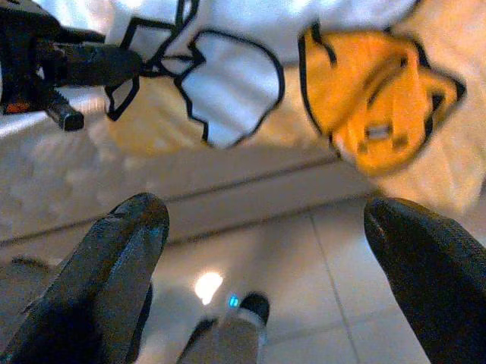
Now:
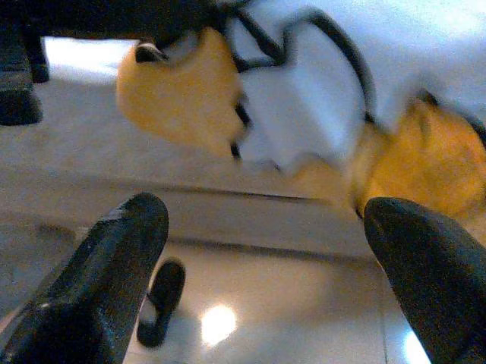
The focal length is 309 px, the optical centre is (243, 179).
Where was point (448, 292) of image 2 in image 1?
on the gripper
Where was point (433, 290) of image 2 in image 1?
on the gripper
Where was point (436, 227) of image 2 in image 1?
on the gripper
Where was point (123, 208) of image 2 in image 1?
on the gripper
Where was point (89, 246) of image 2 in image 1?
on the gripper
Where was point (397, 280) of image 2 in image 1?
on the gripper
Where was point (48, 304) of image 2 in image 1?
on the gripper
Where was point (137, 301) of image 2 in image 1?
on the gripper
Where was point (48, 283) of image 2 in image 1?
on the gripper
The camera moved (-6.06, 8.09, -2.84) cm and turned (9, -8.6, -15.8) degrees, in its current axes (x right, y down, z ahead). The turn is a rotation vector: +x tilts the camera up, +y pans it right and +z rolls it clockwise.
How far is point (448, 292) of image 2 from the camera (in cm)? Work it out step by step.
In image 1: it moves with the camera, so can't triangulate
Depth ≈ 6.5 cm
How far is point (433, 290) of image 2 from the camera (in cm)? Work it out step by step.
In image 1: it moves with the camera, so can't triangulate
Depth ≈ 7.0 cm
